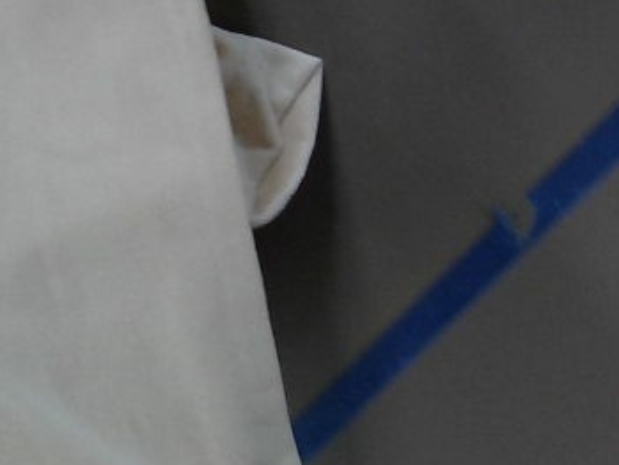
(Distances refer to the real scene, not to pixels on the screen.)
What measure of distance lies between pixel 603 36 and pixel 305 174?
0.078m

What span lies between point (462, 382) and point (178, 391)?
2.83 inches

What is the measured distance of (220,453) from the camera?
18.4 cm

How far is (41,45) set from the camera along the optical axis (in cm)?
20.4

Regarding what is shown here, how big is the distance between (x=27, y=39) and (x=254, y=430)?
0.368 ft

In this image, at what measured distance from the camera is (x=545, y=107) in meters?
0.200

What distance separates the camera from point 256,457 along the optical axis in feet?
0.595

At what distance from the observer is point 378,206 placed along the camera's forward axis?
20.7cm

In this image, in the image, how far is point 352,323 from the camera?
8.35 inches

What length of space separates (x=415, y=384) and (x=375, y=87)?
75 mm

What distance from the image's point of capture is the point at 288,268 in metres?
0.211

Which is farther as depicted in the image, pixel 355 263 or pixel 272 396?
pixel 355 263

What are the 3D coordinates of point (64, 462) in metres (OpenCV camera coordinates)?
(-0.058, 0.054, 0.195)

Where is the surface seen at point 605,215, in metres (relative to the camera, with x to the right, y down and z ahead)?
(0.071, -0.004, 0.203)

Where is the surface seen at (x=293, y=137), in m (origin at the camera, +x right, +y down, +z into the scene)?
(-0.004, -0.024, 0.204)

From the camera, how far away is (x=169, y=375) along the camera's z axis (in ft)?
0.629

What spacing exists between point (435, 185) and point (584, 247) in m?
0.039

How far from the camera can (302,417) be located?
0.217 meters

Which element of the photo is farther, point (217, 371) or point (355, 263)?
point (355, 263)

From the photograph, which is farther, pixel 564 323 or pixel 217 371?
pixel 564 323
